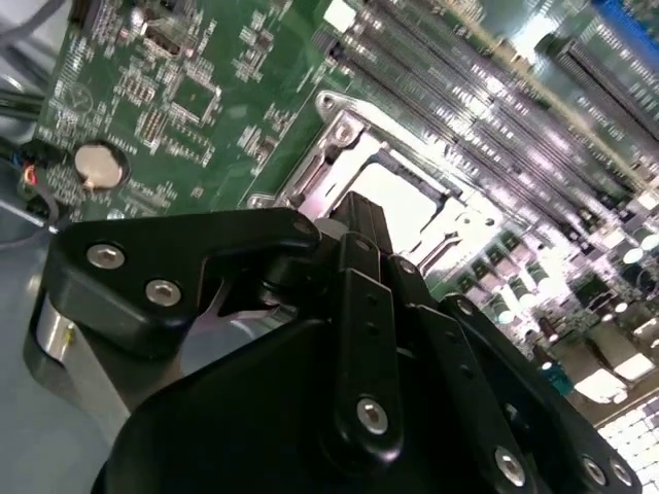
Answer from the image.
Tell which is farther away: the point at column 607, row 384 or the point at column 137, row 110. Answer: The point at column 607, row 384.
Depth reading at the point at column 286, row 353? Answer: Roughly 0.079 m.
What is the direct line distance between the point at column 578, row 311 and the point at column 607, row 384? Answer: Roughly 0.039 m.
How far away from the viewer does the point at column 320, row 238 sit? Answer: Roughly 0.118 m.
